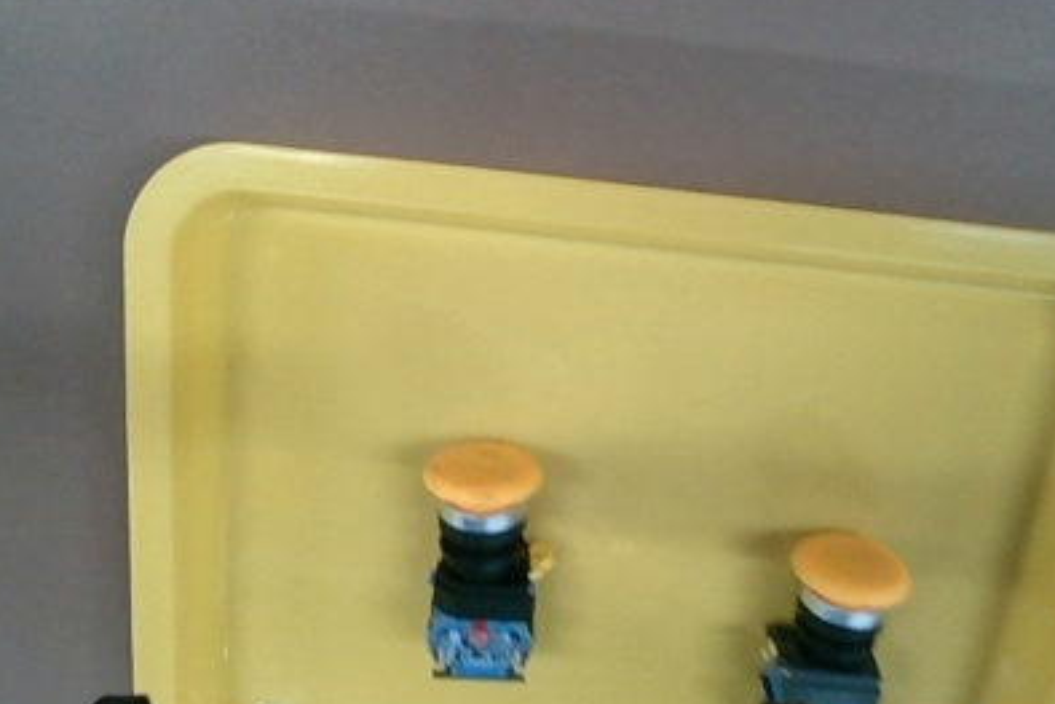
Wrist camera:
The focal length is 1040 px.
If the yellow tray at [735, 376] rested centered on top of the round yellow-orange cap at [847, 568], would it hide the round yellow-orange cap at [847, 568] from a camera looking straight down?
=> yes
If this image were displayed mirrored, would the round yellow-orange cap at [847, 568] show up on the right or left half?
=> left
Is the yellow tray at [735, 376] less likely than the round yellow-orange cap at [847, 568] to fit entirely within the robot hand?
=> yes
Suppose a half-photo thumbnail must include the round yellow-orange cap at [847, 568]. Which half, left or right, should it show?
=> right
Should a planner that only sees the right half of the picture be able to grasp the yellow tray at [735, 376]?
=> yes
